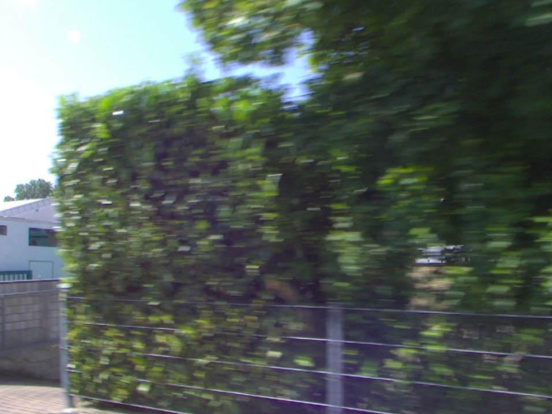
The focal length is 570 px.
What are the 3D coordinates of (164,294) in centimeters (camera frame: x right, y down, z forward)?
(-84, 63, 421)

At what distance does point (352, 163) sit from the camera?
366cm

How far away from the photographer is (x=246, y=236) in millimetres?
3807

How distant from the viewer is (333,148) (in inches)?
140

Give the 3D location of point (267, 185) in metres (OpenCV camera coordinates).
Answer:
(-0.06, -0.13, 3.74)

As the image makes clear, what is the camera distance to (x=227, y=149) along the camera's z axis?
4.19m

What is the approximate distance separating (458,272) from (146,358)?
2369 mm

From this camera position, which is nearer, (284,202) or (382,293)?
(382,293)

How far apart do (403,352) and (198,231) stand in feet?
5.40

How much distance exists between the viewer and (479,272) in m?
3.25

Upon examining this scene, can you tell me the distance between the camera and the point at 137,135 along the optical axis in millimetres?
4152

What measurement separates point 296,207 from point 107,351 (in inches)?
79.0

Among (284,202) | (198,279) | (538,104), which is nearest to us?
(538,104)

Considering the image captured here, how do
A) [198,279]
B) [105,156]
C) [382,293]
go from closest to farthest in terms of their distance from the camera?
[382,293] < [198,279] < [105,156]

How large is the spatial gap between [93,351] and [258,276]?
5.27ft

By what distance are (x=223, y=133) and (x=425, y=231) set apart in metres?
1.57

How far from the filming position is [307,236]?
3.89 metres

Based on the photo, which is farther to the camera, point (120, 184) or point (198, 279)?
point (120, 184)

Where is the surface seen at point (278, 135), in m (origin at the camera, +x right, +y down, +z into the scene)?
(0.01, -0.45, 3.88)

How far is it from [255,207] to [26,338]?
22.9ft

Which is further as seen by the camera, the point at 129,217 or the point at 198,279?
the point at 129,217

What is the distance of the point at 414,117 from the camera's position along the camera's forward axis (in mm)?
3406

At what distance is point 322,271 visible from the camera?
4157mm
